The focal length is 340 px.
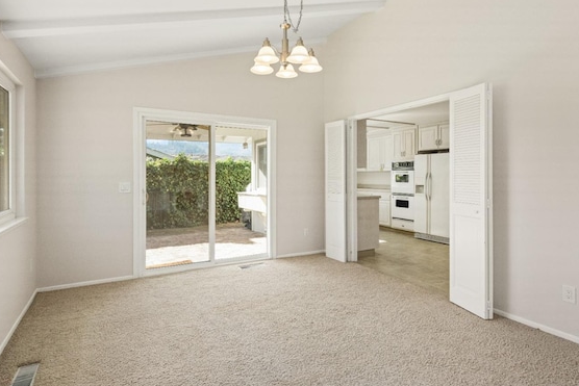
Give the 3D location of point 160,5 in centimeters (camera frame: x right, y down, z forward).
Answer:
(-110, -161, 284)

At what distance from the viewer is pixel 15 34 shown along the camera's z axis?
2.54 metres

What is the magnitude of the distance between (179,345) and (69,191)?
7.76 ft

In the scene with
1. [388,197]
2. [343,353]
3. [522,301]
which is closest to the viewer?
[343,353]

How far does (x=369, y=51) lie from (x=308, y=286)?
3.18m

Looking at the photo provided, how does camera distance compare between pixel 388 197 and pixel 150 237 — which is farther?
pixel 388 197

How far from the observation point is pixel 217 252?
5269 mm

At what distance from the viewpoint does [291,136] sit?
5.27 m

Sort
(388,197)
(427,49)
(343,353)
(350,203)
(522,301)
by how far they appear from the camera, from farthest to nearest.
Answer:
(388,197) → (350,203) → (427,49) → (522,301) → (343,353)

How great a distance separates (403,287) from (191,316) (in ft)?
7.67

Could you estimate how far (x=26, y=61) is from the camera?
10.5 feet

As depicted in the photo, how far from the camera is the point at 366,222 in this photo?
5452mm

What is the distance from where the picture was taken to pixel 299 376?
2207mm

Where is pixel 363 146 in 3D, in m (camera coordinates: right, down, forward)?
(1.15, -0.73, 5.30)

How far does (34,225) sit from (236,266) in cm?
241

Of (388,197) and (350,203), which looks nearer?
(350,203)

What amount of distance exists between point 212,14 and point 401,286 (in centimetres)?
354

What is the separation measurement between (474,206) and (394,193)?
470 centimetres

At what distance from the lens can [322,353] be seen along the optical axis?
2.48 metres

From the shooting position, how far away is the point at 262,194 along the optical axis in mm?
6143

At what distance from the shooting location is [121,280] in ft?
13.5

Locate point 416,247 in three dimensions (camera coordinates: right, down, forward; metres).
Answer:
(2.26, 0.96, 6.24)
